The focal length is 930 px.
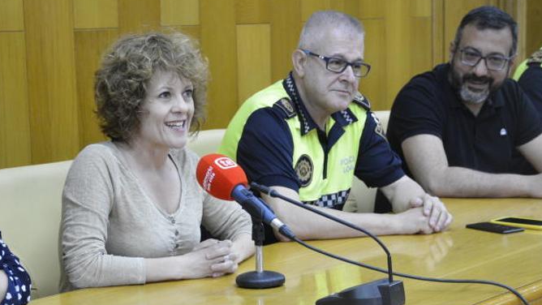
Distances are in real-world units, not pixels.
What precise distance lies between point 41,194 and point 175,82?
0.58m

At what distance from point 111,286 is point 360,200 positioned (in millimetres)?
1613

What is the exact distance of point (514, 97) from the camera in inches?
144

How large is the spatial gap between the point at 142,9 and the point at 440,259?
1.77m

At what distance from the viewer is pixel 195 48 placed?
257 centimetres

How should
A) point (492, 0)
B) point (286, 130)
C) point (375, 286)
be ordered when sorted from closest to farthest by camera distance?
point (375, 286) < point (286, 130) < point (492, 0)

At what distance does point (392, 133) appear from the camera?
360 centimetres

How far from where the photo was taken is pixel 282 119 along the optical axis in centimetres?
292

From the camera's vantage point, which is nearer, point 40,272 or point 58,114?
point 40,272

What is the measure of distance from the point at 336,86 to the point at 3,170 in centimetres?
106

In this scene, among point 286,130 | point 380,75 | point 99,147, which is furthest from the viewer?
point 380,75

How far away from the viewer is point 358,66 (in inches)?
120

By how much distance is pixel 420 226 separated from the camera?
2793 mm

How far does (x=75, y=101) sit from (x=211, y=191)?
156 cm

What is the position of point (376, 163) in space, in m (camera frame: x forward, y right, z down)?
(3.18, 0.36, 0.04)

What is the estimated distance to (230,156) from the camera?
2.96m

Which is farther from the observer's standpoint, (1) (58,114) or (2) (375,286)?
(1) (58,114)

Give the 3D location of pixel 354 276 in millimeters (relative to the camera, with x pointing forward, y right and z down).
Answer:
(2280, 203, 302)

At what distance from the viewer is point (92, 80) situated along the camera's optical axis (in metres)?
3.52

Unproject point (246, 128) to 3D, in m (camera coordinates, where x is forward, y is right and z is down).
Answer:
(2.90, -0.08, -0.07)

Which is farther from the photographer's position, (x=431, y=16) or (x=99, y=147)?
(x=431, y=16)

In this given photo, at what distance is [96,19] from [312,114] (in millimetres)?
1007

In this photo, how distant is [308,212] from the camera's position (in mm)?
2732
